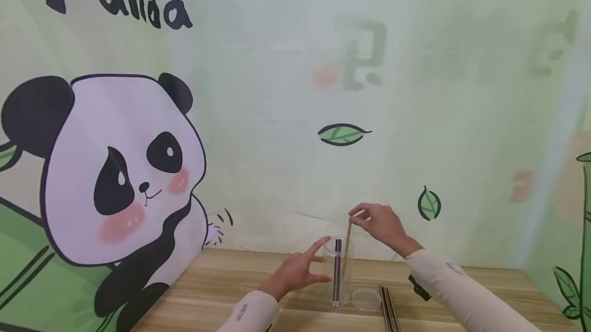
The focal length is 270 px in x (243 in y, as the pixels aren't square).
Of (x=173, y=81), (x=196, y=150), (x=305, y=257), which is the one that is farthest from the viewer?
(x=196, y=150)

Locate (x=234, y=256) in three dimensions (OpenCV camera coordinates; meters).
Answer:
(-0.197, 0.325, 0.893)

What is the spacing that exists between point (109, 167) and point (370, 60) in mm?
611

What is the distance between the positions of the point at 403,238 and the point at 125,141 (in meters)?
0.588

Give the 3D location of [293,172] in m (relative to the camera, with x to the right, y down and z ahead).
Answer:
(-0.006, 0.022, 0.787)

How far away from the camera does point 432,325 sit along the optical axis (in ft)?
1.944

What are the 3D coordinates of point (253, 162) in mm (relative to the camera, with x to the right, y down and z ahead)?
(-121, -10, 803)

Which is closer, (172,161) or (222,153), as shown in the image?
(172,161)

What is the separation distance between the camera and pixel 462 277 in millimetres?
378

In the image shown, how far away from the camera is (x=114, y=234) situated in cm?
51.8

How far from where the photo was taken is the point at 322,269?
66.4 cm

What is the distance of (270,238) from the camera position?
0.893 m

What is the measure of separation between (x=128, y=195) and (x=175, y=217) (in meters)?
0.228

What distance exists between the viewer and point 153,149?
641 mm

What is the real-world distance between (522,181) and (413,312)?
48.0cm

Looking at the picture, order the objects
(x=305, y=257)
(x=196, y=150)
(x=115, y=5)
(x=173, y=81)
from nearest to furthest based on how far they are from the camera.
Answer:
(x=115, y=5)
(x=305, y=257)
(x=173, y=81)
(x=196, y=150)

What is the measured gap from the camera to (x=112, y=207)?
19.79 inches

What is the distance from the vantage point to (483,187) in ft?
2.388

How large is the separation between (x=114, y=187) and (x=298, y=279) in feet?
1.319

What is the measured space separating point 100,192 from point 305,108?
19.04 inches

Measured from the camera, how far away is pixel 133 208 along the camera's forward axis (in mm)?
574

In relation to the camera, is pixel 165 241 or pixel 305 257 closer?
pixel 305 257
